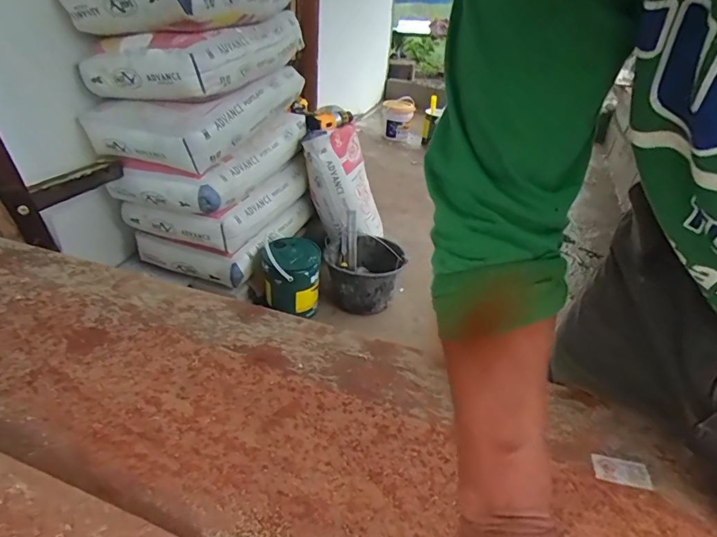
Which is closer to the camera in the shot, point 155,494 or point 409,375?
point 155,494

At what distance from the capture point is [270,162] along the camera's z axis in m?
1.32

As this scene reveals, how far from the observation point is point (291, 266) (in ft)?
4.21

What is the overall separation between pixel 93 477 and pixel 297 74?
1.19 metres

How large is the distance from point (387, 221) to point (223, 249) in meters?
0.93

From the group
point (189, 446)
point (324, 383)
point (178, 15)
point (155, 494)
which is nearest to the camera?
point (155, 494)

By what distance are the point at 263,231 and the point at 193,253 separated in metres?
0.23

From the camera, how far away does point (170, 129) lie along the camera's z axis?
1020 mm

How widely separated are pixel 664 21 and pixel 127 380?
556 mm

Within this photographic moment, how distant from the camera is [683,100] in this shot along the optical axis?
0.702ft

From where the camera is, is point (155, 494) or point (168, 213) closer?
point (155, 494)

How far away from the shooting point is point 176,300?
62.9 cm

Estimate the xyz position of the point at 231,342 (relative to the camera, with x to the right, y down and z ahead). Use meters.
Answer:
(-0.163, 0.095, 0.564)

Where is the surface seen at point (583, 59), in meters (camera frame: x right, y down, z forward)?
(0.114, -0.106, 0.224)

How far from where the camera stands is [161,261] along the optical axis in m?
1.33

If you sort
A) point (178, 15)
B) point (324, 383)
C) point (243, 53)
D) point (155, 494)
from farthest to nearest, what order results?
point (243, 53) → point (178, 15) → point (324, 383) → point (155, 494)

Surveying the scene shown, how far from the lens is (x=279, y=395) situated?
49.7 cm

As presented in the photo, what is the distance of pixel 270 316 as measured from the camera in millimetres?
610

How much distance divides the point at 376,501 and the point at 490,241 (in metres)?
0.27

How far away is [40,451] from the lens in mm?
423

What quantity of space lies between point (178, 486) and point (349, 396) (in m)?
0.19

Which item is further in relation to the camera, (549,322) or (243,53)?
(243,53)

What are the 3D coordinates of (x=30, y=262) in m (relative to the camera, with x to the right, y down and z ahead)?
(-0.514, -0.009, 0.690)
